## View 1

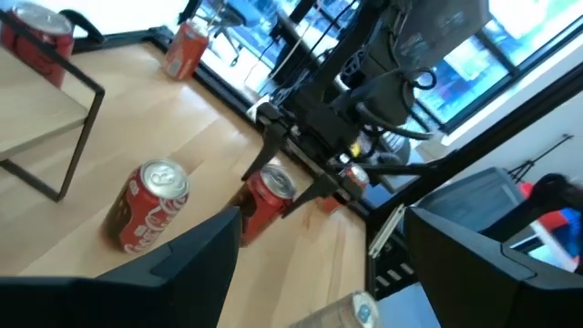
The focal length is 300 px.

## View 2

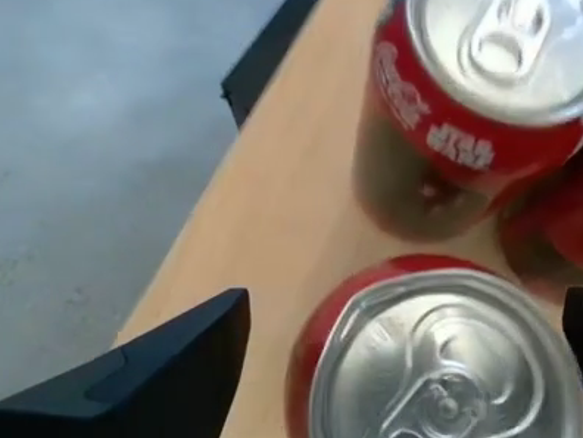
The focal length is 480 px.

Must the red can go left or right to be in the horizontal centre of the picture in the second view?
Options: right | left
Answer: left
